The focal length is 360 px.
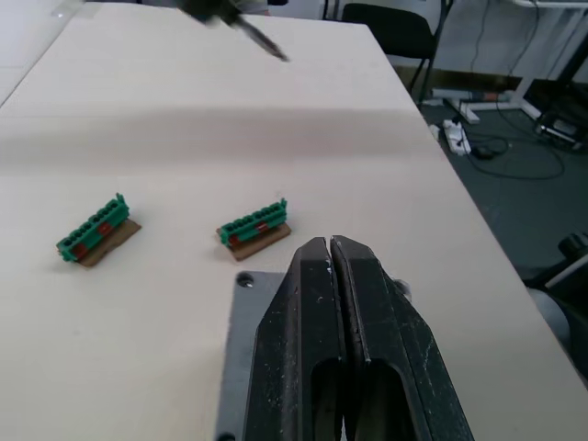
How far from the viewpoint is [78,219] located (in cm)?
22.6

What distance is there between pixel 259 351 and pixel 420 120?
33.1cm

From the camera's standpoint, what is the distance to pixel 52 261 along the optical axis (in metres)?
0.204

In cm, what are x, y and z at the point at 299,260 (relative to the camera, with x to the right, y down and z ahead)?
(0.1, 0.8, 7.5)

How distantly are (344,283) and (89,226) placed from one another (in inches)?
7.35

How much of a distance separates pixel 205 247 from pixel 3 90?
26.5 cm

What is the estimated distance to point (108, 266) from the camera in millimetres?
205

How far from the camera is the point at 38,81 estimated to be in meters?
0.333

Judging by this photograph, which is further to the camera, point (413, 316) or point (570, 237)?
point (570, 237)

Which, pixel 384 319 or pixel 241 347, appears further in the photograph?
pixel 241 347

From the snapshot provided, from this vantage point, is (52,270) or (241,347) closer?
(241,347)

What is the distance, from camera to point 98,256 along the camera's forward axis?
8.12 inches

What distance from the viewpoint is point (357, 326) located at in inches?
2.46

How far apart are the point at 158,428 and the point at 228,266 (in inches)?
3.54

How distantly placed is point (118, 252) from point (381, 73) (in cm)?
33.9

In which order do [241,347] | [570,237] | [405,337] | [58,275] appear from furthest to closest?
[570,237] > [58,275] > [241,347] > [405,337]

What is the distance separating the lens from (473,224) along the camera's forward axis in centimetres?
25.3

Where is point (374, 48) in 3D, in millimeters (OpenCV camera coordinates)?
(100, -221, 461)

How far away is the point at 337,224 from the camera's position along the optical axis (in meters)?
0.242

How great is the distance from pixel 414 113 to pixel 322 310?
0.333 metres

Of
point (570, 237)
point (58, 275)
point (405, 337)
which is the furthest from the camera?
point (570, 237)

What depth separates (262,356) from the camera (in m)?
0.061

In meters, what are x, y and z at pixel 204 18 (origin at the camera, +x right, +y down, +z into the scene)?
(-0.060, -0.132, 0.233)
